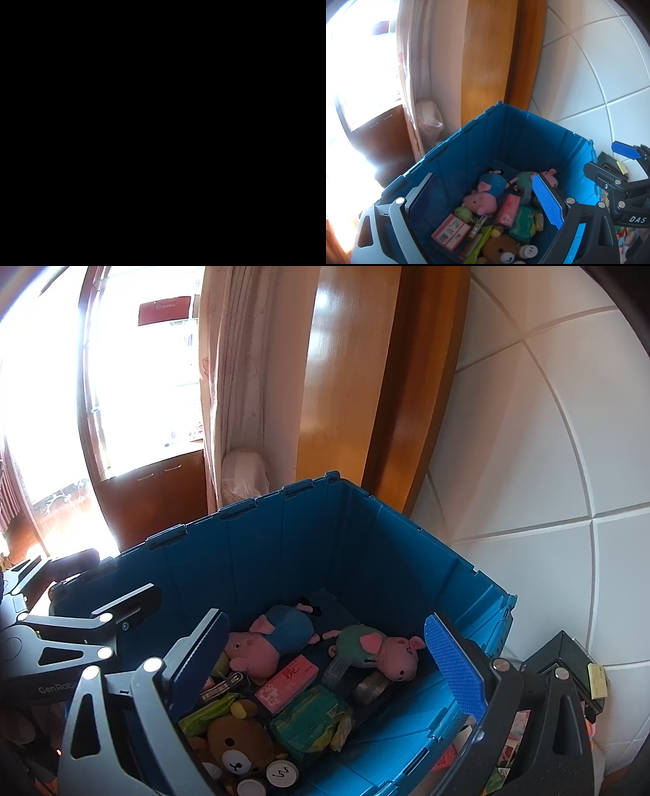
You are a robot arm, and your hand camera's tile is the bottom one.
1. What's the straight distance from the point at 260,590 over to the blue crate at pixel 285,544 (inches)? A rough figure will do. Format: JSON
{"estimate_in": 4}
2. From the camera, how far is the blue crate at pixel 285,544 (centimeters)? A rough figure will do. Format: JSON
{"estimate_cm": 46}
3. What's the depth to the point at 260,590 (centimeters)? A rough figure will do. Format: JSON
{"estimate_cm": 48}
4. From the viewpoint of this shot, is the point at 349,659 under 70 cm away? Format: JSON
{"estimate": true}
